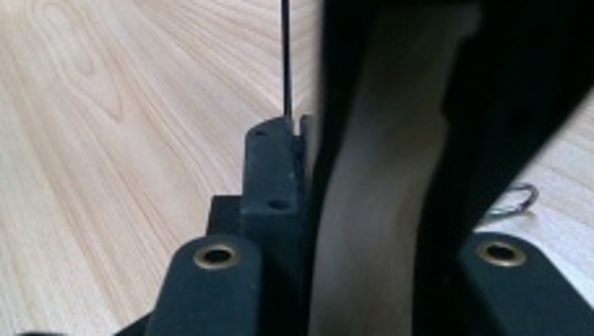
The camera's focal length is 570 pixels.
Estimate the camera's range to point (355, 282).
6.7 cm
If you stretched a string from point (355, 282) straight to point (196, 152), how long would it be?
18.8 cm
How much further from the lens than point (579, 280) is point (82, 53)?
13.6 cm
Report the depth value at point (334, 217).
6.1 cm
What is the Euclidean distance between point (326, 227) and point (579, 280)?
14.7 cm
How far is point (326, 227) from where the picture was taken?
6.2 cm
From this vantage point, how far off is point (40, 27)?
34.3 cm
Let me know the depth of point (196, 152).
24.6 cm
